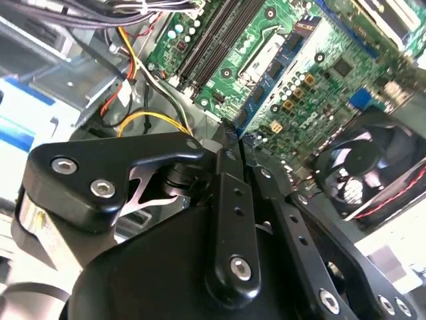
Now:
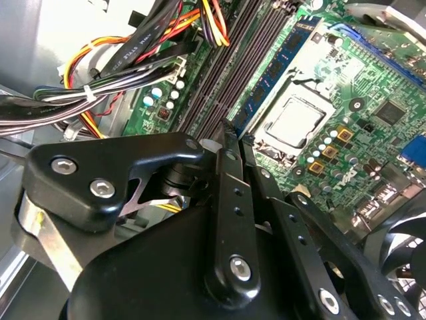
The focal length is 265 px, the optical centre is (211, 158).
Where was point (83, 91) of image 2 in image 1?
[141, 3]
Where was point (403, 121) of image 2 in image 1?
[351, 75]
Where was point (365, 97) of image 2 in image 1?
[326, 52]
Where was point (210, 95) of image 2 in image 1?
[216, 36]
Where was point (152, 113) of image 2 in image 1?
[172, 46]
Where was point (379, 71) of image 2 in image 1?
[335, 33]
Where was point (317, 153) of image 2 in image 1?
[289, 92]
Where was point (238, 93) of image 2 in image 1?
[236, 37]
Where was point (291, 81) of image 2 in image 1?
[275, 32]
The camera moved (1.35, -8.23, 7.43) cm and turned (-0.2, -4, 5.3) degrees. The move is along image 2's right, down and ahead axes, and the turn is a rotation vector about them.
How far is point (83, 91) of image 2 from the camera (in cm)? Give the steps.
In image 1: (141, 3)
Lens distortion: small
With the camera's turn undone = (141, 3) rotated by (0.2, 4, -5.3) degrees = (147, 11)
Parallax in y = 11 - 91 = -80 px
Pixels from centre = 11 - 158 = -147 px
Depth = (focal length * move down - pixels from centre * move ahead) / parallax = (265 * (-8.23) - (-147) * 7.43) / (-80) = (-2180.95 - (-1092.21)) / (-80) = -1088.74 / (-80) = 13.6 cm
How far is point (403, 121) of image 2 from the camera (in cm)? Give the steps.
In image 1: (351, 75)
Lens distortion: small
With the camera's turn undone = (351, 75) rotated by (0.2, 4, -5.3) degrees = (367, 57)
Parallax in y = 57 - 121 = -64 px
Pixels from centre = 57 - 158 = -101 px
Depth = (focal length * move down - pixels from centre * move ahead) / parallax = (265 * (-8.23) - (-101) * 7.43) / (-64) = (-2180.95 - (-750.43)) / (-64) = -1430.52 / (-64) = 22.4 cm
